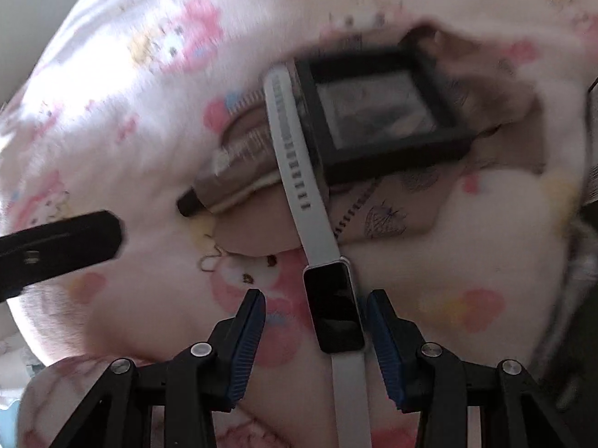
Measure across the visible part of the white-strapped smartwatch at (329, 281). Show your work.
Real size ≈ 1.9 cm
Opposite edges: (305, 287), (351, 277)
Size in the image = √((351 - 305)² + (287 - 277)²) = 47 px
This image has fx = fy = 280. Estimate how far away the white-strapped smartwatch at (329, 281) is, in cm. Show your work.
Distance = focal length × real size / size in the image = 280 × 1.9 / 47 = 11.3 cm
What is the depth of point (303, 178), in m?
0.118
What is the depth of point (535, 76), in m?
0.108
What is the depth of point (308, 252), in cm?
11.4
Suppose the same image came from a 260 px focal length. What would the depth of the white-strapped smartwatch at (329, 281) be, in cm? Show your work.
Distance = focal length × real size / size in the image = 260 × 1.9 / 47 = 10.5 cm
